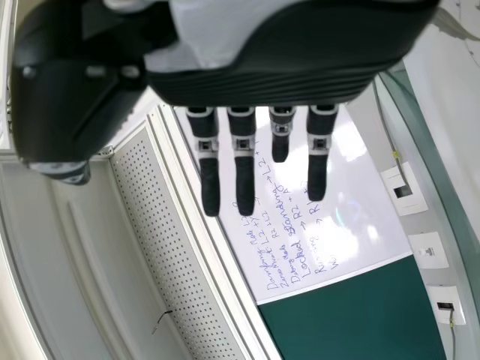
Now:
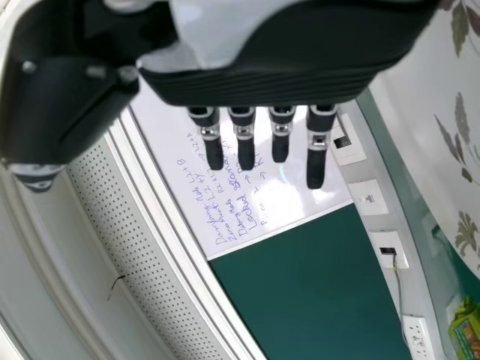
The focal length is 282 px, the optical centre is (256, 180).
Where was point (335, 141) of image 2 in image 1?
[395, 190]
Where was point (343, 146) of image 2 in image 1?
[403, 196]
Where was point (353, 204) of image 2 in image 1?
[412, 256]
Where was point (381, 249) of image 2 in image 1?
[438, 304]
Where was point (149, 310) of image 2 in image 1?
[193, 348]
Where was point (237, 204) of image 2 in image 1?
[291, 250]
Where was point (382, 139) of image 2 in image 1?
[444, 188]
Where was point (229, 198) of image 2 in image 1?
[283, 243]
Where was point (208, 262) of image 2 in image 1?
[258, 306]
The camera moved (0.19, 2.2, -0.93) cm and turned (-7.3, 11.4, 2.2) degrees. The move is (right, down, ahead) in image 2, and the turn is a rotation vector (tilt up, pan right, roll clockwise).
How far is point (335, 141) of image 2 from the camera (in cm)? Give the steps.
Same point in image 1: (395, 190)
Lens distortion: too large to triangulate
Estimated depth: about 55.8 cm
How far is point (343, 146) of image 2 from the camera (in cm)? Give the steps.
Same point in image 1: (403, 196)
Lens distortion: too large to triangulate
Estimated depth: about 54.9 cm
